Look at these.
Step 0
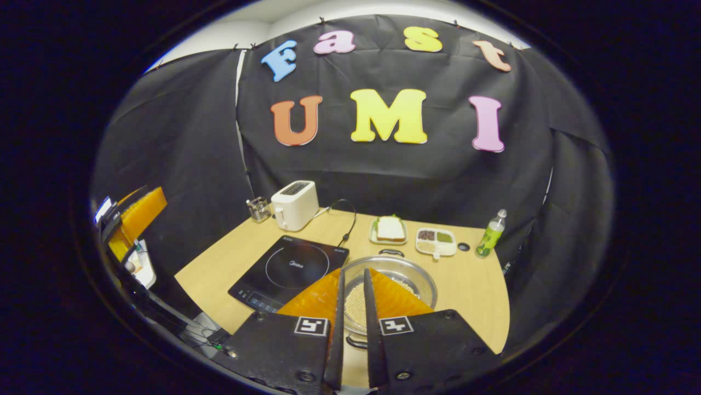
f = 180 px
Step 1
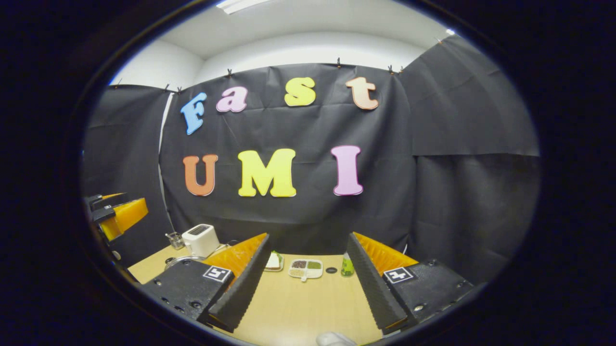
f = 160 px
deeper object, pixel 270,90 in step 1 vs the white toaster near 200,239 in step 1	pixel 270,90 in step 1
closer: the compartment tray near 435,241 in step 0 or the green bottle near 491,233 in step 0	green bottle
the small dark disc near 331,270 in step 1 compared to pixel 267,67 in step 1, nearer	small dark disc near 331,270 in step 1
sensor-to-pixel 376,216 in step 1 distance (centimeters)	86.8
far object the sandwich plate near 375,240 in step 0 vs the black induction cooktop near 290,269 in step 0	sandwich plate
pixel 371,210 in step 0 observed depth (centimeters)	94.9
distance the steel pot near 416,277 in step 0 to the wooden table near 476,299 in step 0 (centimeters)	22.4
